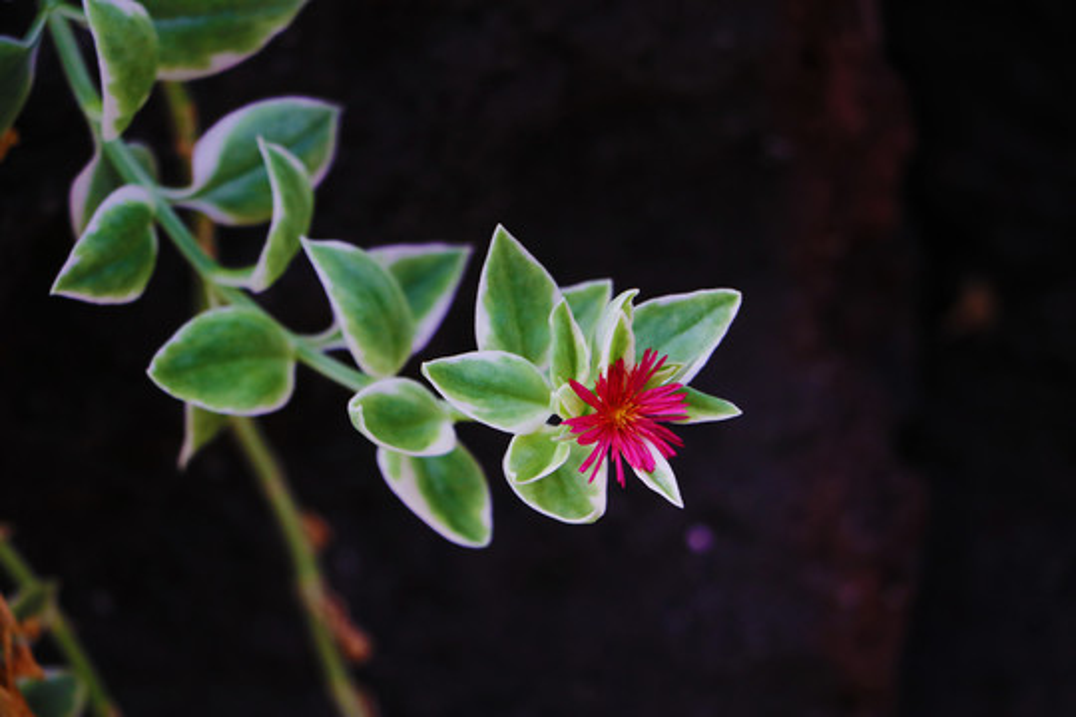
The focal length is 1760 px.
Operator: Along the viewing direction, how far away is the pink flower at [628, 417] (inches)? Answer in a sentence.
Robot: The camera is separated from the pink flower at [628, 417] by 7.8 in.
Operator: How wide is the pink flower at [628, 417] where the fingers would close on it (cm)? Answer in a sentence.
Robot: A grasp on the pink flower at [628, 417] requires a jaw opening of about 1.4 cm.
